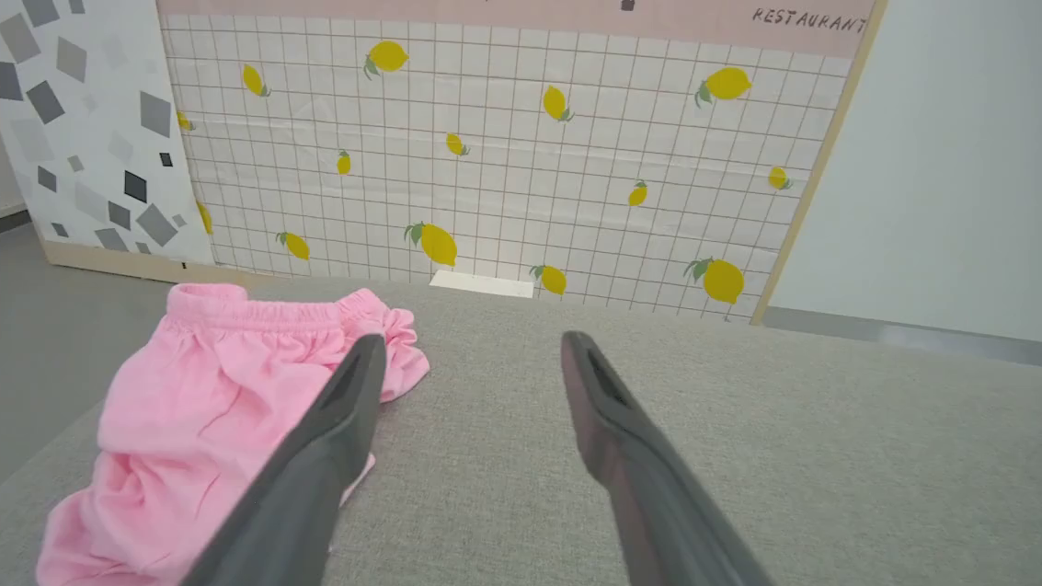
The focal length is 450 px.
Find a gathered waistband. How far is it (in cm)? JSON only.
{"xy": [201, 304], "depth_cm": 26.4}
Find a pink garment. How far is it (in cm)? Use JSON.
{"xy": [213, 389], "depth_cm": 23.4}
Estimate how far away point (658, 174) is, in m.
0.823
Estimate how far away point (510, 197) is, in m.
0.899
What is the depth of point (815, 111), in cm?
72.6
